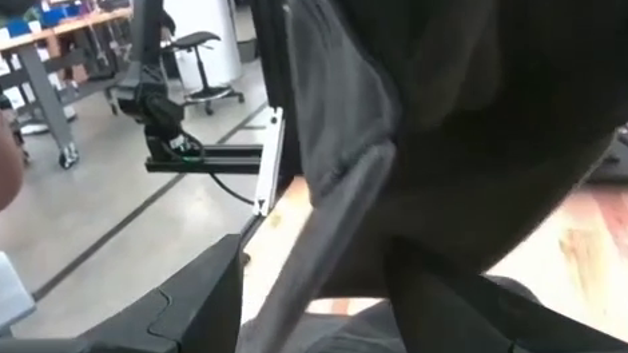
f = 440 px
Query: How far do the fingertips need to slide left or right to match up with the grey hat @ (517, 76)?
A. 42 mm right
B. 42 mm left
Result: A
